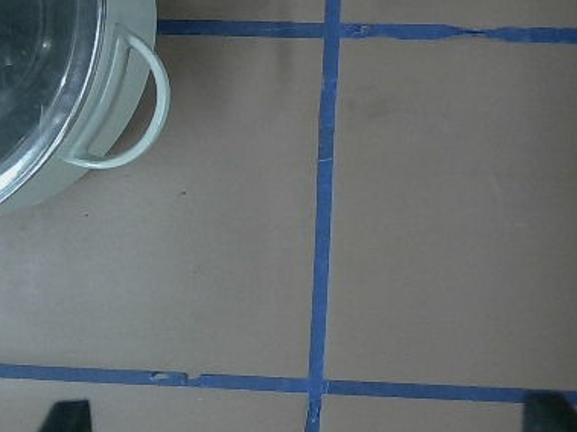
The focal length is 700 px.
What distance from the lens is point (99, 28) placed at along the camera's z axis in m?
0.320

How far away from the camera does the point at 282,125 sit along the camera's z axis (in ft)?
1.500

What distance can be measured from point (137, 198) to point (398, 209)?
17.2 centimetres

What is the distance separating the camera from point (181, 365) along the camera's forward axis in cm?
48.7

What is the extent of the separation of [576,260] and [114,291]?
30.6 centimetres

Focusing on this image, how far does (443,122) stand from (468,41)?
0.176 feet

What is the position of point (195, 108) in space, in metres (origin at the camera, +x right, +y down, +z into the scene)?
(-0.061, -0.070, 0.455)

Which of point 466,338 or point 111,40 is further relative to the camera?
point 466,338

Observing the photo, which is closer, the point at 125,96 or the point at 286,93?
the point at 125,96

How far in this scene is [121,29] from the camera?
33.4 centimetres

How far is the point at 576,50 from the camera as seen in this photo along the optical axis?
0.449m

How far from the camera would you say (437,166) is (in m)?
0.462

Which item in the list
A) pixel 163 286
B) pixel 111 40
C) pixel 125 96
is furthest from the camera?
pixel 163 286

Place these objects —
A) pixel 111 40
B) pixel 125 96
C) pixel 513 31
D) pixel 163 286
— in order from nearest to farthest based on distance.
pixel 111 40 → pixel 125 96 → pixel 513 31 → pixel 163 286

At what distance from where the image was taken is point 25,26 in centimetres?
37.0

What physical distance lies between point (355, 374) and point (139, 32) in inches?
10.53

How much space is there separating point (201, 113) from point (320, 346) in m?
0.175

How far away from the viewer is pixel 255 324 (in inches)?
18.98

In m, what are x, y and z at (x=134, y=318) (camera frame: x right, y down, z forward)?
(-0.104, 0.069, 0.481)

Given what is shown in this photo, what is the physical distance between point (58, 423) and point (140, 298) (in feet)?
1.162

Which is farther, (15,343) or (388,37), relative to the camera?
(15,343)

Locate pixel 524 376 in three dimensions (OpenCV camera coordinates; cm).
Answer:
(15.7, 10.6, 48.8)

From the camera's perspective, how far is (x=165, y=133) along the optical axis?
458mm
